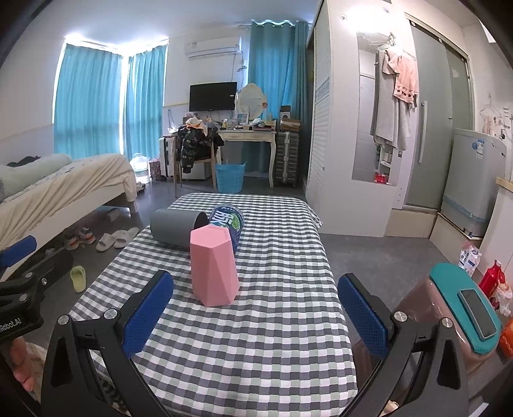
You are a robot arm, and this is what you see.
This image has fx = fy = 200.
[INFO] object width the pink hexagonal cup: 6 centimetres
